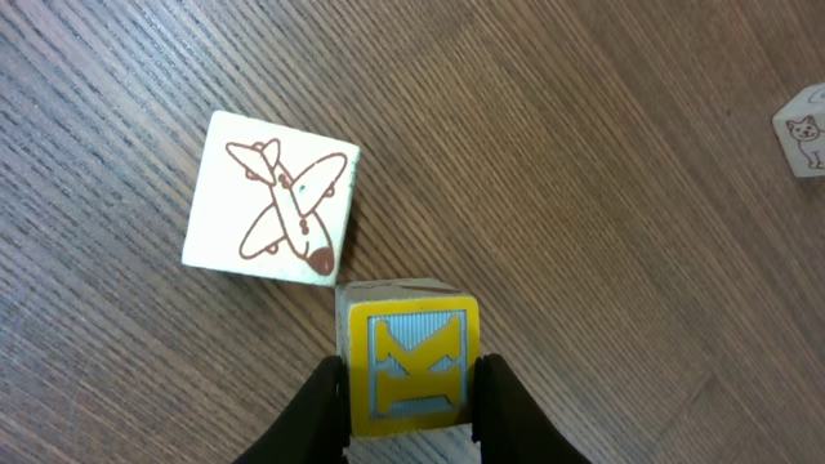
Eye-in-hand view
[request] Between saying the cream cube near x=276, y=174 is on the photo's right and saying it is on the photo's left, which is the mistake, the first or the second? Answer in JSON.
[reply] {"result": "the first"}
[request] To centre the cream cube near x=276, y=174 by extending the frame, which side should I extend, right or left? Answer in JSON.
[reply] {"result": "left"}
